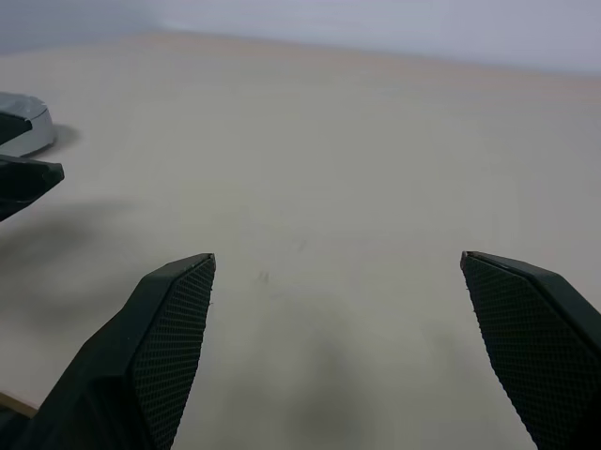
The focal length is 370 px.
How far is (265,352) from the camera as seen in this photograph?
15.0 centimetres

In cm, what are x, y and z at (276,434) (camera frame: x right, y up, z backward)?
(-0.6, -6.8, -12.0)

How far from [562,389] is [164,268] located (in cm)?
8.3

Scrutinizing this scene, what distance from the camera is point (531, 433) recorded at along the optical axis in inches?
2.88

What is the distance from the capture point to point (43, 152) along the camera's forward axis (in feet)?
1.021

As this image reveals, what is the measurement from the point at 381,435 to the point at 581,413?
0.075 metres

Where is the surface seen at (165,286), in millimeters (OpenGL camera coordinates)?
(-26, -13, -75)

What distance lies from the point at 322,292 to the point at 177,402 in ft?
0.377

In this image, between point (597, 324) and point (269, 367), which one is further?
point (269, 367)

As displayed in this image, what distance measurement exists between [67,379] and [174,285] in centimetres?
2.5

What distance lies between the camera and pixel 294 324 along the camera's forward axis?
166 millimetres

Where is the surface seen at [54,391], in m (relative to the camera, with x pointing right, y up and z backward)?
(-0.036, -0.025, -0.056)

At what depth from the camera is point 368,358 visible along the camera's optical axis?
150 millimetres

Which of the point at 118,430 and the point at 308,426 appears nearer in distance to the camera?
the point at 118,430

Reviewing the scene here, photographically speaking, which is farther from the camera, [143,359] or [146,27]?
[146,27]

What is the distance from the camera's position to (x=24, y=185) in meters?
0.143

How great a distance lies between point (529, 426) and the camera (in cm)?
7.4

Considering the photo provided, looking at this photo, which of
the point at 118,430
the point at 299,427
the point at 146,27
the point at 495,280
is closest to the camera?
the point at 118,430

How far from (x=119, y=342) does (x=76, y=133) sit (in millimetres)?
346

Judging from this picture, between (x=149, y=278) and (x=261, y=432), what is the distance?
7.1 centimetres

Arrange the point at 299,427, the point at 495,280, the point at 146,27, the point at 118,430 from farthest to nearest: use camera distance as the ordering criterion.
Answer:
1. the point at 146,27
2. the point at 299,427
3. the point at 495,280
4. the point at 118,430

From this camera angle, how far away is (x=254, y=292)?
183 millimetres

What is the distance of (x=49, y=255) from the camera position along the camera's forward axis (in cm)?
20.0
